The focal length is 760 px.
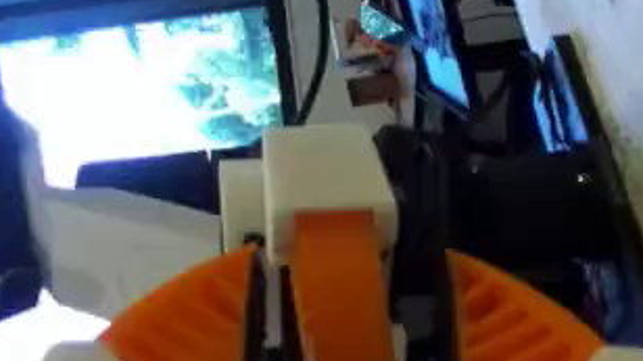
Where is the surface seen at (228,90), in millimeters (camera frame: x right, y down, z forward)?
(-341, -328, 2833)

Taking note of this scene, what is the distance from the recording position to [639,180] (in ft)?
1.26

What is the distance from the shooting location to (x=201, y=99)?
9.322ft

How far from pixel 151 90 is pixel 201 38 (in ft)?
0.88

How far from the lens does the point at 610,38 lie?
1.305 feet

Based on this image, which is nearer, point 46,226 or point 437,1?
point 46,226

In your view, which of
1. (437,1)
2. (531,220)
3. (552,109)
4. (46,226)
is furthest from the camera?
(437,1)

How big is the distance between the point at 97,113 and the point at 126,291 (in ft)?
8.78

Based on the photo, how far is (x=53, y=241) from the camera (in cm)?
32.1

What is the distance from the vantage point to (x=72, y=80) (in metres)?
2.87

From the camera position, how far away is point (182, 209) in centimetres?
30.6

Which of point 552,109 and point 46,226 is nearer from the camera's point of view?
point 46,226

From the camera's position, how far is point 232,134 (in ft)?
9.29

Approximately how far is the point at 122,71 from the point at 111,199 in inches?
104.52

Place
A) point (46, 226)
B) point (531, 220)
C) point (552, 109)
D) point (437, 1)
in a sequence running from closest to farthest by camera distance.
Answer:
1. point (46, 226)
2. point (531, 220)
3. point (552, 109)
4. point (437, 1)

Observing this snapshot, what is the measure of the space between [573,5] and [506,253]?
0.510 feet

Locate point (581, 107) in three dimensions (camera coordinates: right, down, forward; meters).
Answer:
(0.147, -0.041, 0.431)

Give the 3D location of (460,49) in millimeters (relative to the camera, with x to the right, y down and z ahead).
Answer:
(143, -135, 791)

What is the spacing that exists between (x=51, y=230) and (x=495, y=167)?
0.772ft

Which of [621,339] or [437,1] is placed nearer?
[621,339]

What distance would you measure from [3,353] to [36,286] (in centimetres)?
219.9

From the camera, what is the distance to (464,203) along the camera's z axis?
1.326ft

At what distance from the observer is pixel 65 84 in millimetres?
2873
